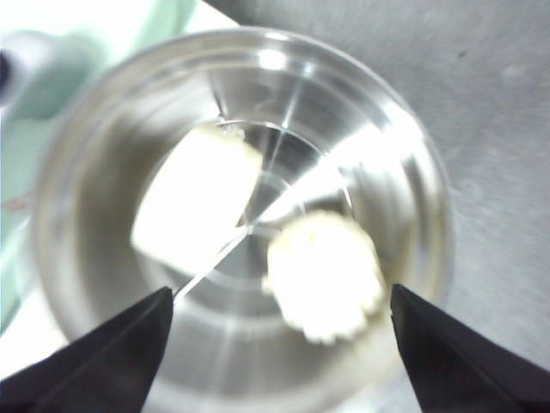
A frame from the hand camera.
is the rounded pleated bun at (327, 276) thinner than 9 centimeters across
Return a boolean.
true
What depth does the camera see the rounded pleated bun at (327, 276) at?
Maybe 16.6 centimeters.
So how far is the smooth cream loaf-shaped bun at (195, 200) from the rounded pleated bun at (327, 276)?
My estimate is 6.4 centimeters.
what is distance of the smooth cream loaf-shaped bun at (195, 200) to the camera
Estimated at 15.3 centimeters.
